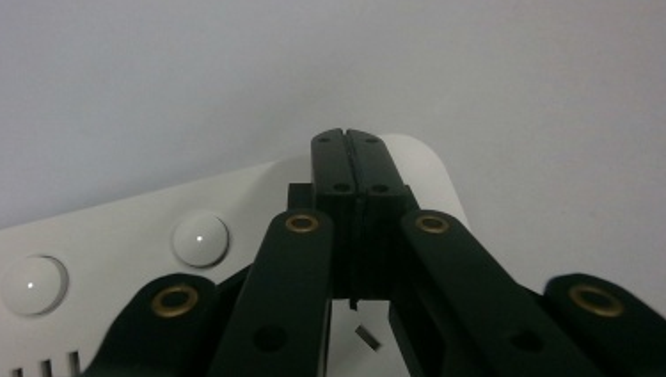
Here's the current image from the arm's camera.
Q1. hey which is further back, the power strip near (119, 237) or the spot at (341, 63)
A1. spot at (341, 63)

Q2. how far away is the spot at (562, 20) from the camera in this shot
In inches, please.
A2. 7.0

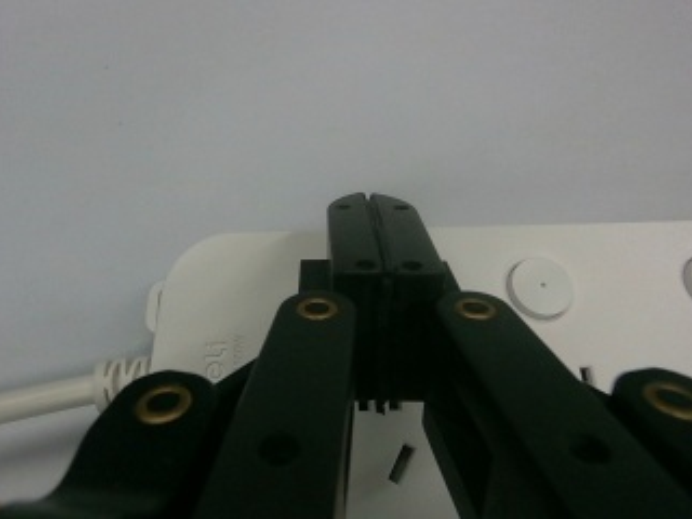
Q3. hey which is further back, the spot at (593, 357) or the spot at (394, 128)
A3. spot at (394, 128)

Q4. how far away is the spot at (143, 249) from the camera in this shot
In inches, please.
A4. 5.6

